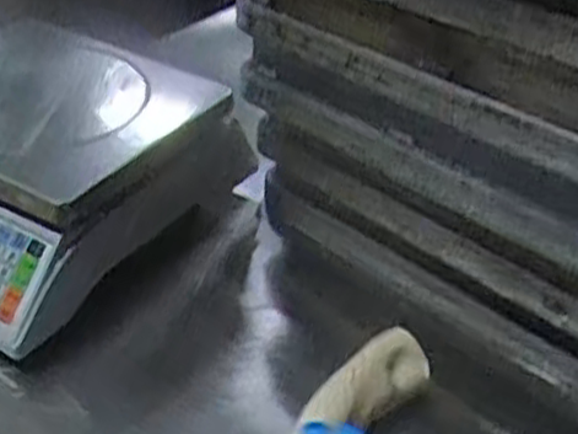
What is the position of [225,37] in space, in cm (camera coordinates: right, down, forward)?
(-5.7, -15.8, 79.0)

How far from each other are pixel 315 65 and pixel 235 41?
4.45 inches

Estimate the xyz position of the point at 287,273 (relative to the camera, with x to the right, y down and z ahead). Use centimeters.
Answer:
(-0.1, 5.3, 83.3)

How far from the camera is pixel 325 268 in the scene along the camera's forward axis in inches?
32.06

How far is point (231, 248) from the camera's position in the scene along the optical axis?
84.9cm

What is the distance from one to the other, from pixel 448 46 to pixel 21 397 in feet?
1.315

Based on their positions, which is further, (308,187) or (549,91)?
(308,187)

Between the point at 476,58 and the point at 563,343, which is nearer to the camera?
the point at 476,58

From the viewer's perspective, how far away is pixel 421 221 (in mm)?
694

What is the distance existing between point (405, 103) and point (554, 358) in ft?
0.716

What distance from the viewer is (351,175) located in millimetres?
738

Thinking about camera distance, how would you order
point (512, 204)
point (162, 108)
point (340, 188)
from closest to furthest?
point (512, 204)
point (340, 188)
point (162, 108)

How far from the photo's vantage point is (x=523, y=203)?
595mm

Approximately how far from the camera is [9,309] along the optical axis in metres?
0.675

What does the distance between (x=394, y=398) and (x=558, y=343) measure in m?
0.125

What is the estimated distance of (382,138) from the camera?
67.4 cm

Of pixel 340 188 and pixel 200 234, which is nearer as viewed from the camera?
pixel 340 188

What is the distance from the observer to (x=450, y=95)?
0.598 metres

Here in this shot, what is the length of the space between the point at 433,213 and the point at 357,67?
0.122 m

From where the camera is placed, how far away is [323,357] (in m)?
0.837

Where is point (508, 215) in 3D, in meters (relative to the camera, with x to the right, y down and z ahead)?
(0.148, -0.001, 0.614)

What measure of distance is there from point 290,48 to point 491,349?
289mm

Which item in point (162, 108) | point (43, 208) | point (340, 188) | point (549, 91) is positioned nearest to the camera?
point (549, 91)
